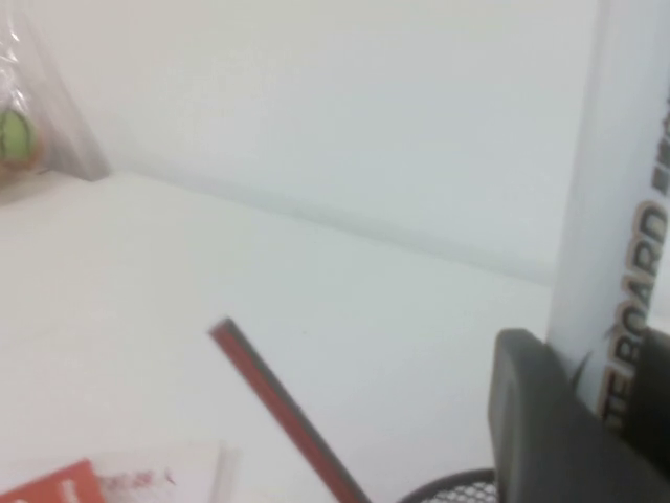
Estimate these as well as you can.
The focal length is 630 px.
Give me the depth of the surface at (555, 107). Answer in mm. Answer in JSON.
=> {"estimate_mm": 443}
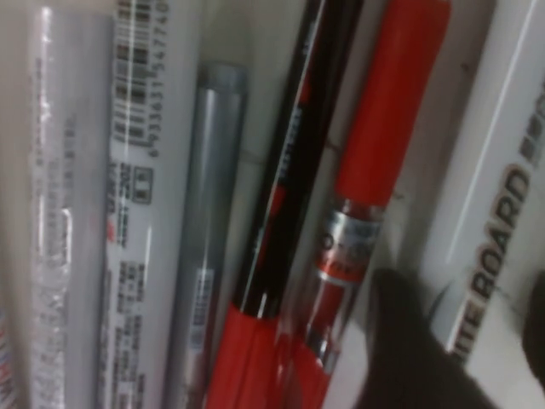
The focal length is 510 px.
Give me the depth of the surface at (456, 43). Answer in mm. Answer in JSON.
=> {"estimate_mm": 105}
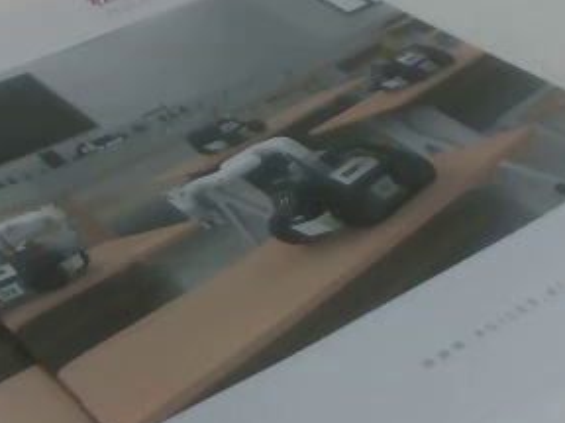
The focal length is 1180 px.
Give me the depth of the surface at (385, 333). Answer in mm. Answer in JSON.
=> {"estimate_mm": 329}
